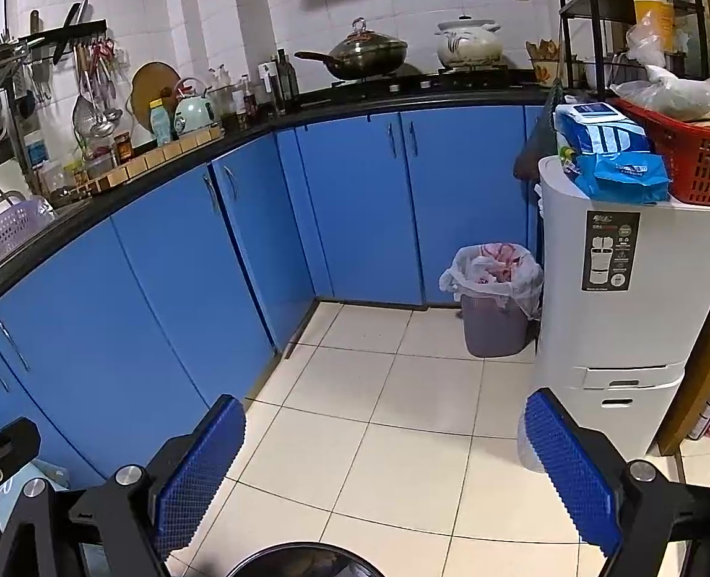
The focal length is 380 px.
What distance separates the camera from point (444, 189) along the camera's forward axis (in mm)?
1159

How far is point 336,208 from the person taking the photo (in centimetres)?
133.9

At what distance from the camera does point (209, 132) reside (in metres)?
0.99

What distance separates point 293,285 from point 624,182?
1213 mm

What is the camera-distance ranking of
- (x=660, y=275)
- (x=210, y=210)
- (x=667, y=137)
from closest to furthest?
1. (x=667, y=137)
2. (x=660, y=275)
3. (x=210, y=210)

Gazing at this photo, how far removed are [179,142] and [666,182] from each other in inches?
41.38

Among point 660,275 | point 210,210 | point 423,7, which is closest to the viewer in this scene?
point 660,275

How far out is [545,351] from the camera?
66.3cm

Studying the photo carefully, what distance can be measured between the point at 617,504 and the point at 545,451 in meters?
0.04

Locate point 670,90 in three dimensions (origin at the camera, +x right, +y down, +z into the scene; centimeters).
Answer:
(43.4, -28.3, 34.1)

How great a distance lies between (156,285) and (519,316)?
1009 mm

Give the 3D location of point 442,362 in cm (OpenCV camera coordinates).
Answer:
(28.4, 24.3, 121.0)

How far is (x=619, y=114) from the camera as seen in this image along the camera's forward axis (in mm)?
407

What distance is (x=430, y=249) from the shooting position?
1300 millimetres

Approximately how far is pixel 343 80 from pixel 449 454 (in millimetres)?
1350

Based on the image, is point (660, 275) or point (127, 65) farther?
point (127, 65)

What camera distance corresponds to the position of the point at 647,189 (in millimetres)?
363

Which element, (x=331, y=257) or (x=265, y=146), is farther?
(x=331, y=257)

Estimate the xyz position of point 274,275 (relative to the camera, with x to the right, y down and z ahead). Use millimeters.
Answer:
(-280, -46, 1307)

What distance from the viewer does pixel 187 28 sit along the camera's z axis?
4.200ft

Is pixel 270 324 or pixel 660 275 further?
pixel 270 324

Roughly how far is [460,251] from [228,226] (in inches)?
28.78

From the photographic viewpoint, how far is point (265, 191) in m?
1.23
